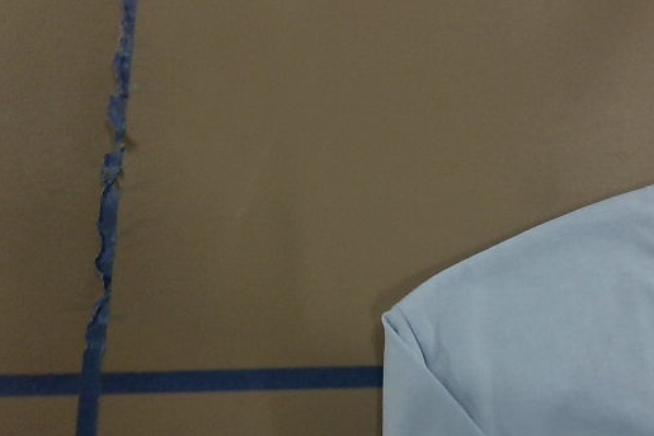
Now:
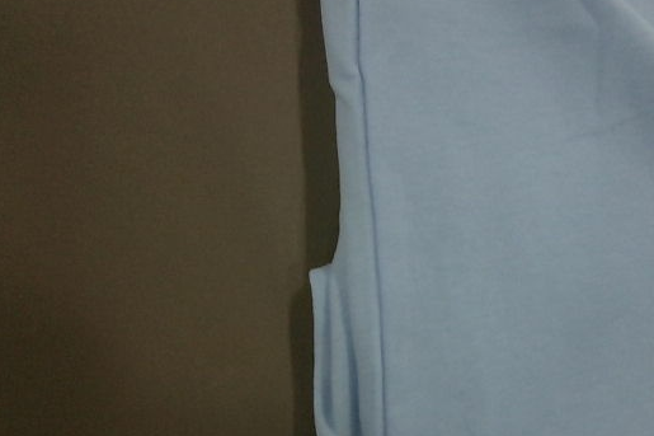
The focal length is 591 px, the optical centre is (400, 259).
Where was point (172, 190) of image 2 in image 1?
out of view
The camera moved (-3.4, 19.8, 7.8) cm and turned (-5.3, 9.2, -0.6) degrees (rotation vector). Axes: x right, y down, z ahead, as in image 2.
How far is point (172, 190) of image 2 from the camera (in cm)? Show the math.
Match in image 1: out of view, so can't triangulate
Depth ≈ 17.3 cm
